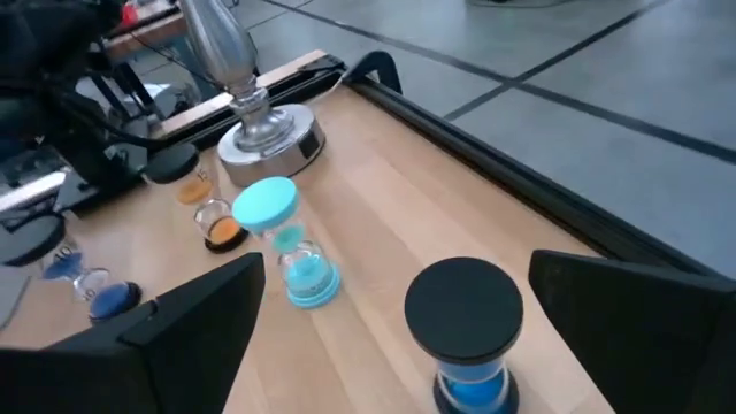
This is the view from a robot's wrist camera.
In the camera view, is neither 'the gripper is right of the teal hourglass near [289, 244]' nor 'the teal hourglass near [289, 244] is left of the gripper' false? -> yes
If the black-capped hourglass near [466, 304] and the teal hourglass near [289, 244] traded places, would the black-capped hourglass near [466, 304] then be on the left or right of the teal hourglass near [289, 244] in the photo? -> left
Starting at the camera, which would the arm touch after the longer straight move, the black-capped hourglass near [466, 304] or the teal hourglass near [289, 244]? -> the teal hourglass
